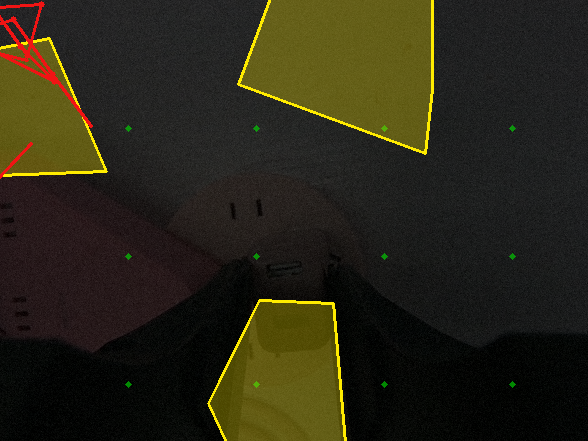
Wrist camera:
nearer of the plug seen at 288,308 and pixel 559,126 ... The plug seen at 288,308.
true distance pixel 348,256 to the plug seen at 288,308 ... 6 centimetres.
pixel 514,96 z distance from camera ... 19 centimetres.
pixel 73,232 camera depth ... 16 centimetres.
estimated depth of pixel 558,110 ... 19 centimetres.
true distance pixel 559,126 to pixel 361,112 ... 9 centimetres.
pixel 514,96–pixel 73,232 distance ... 21 centimetres.
